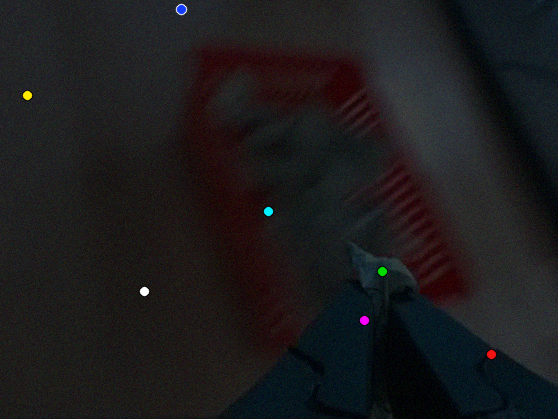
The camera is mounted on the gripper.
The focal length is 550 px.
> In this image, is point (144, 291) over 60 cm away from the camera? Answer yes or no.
no
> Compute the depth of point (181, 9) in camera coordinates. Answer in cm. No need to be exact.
35
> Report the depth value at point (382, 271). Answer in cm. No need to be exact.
11
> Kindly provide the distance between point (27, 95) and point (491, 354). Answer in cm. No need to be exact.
26
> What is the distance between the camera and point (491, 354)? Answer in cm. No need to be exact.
7
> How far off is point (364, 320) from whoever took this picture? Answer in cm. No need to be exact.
9
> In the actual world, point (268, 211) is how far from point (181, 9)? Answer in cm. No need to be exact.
15
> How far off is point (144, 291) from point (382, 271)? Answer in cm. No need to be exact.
17
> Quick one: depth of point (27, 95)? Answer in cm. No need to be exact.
27
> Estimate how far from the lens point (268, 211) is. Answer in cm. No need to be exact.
29
